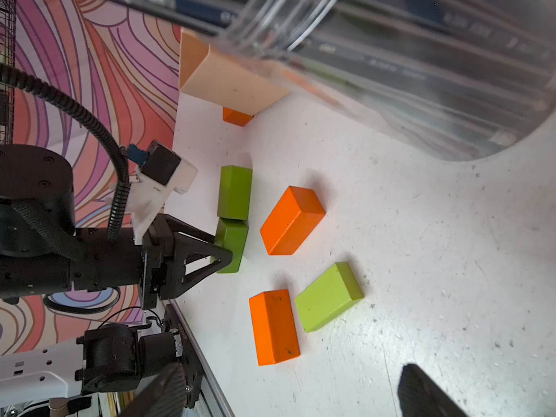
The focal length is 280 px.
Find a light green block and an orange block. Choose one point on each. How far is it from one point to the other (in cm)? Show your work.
Light green block: pixel (333, 293), depth ~ 21.3 cm
Orange block: pixel (297, 213), depth ~ 23.1 cm
Gap across the image ~ 6.4 cm
Depth gap = 23.1 - 21.3 = 1.8 cm
Distance = sqrt(gap across the image**2 + depth gap**2) = sqrt(6.4**2 + 1.8**2) = 6.6 cm
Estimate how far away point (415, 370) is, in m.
0.086
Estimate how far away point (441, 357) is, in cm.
16.4
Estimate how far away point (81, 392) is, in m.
0.379
